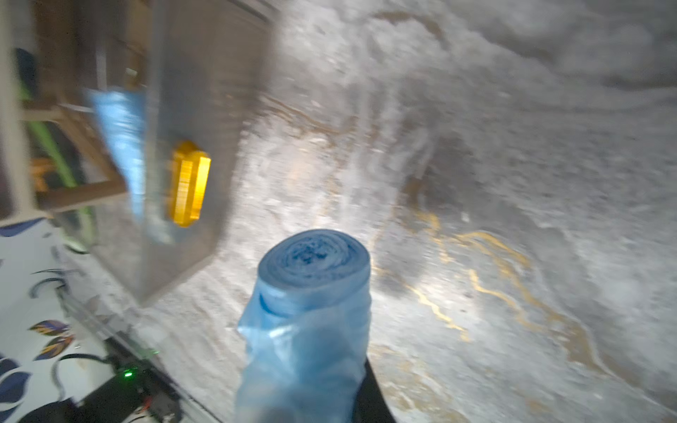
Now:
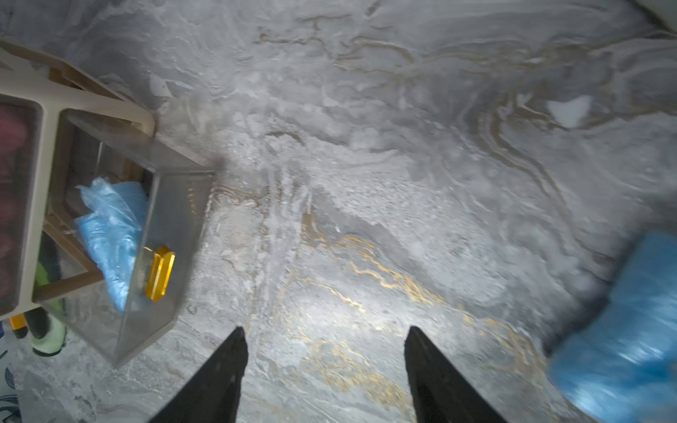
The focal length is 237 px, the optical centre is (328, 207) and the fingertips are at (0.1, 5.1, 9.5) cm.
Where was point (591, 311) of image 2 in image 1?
out of view
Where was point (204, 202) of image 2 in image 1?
[245, 119]
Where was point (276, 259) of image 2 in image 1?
[344, 232]
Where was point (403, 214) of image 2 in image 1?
[625, 227]
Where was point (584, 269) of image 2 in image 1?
out of view
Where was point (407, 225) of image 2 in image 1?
[623, 248]
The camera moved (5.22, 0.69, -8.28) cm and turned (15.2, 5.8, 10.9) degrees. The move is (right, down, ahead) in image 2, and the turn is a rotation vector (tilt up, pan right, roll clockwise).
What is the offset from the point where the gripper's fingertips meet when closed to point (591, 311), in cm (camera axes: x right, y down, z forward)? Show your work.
In image 1: out of view, so can't triangulate
Estimated depth ≈ 15.7 cm
Right of the camera ≈ 17.5 cm
Down from the camera ≈ 6.5 cm
Offset = (right, down, depth) - fingertips = (17.5, 6.5, 15.7) - (0.1, 5.1, 9.5) = (17.4, 1.4, 6.2) cm
Between the fingers? no
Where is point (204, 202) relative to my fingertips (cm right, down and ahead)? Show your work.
In image 1: (245, 119)
Lens distortion: small
With the camera's turn undone = (245, 119) rotated by (-15.2, -5.8, -10.9) degrees = (213, 202)
Parallax in x = 213 - 204 = 9 px, too small to triangulate
Estimated depth ≈ 24.3 cm
Right of the camera = (x - centre x) · depth / focal length = (204 - 328) · 24.3 / 237 = -12.7 cm
Down from the camera = (y - centre y) · depth / focal length = (202 - 207) · 24.3 / 237 = -0.5 cm
Offset = (right, down, depth) - fingertips = (-12.7, -0.5, 24.3) - (0.1, 5.1, 9.5) = (-12.8, -5.6, 14.8) cm
Between the fingers? no
